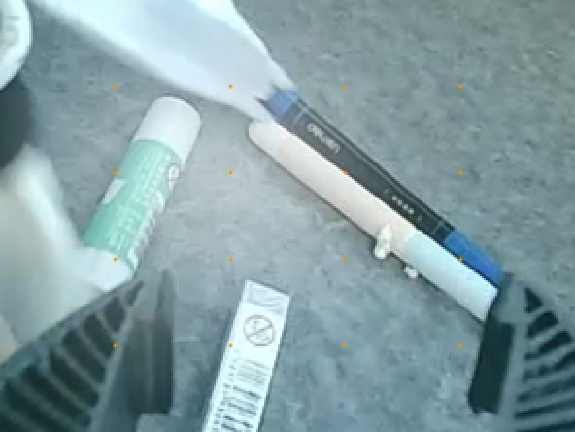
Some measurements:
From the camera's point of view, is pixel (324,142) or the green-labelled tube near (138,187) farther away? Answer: pixel (324,142)
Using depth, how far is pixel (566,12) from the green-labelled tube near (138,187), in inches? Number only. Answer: 9.9
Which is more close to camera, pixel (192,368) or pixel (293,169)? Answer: pixel (192,368)
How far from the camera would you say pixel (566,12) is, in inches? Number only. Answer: 16.9
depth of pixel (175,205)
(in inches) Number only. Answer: 12.0
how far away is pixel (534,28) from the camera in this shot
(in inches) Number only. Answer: 16.4
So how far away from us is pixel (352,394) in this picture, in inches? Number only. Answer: 11.1
